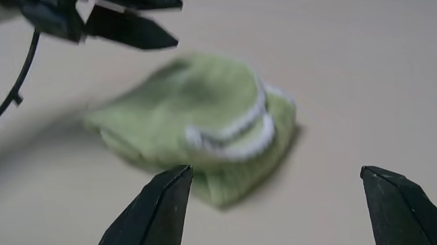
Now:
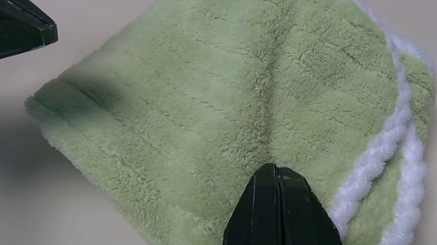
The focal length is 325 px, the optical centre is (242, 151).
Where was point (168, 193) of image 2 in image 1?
[155, 151]
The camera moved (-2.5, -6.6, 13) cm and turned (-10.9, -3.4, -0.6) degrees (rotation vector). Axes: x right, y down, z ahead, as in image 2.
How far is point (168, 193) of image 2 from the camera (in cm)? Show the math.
Match in image 1: (155, 151)
Lens distortion: small
With the camera's turn undone = (155, 151) rotated by (10.9, 3.4, 0.6) degrees = (174, 88)
Shift in y = 88 - 193 = -105 px
Pixels from centre = 88 - 151 = -63 px
Depth = (focal length * move down - pixels from centre * move ahead) / shift = (325 * (-6.6) - (-63) * 13) / (-105) = (-2145 - (-819)) / (-105) = -1326 / (-105) = 12.6 cm
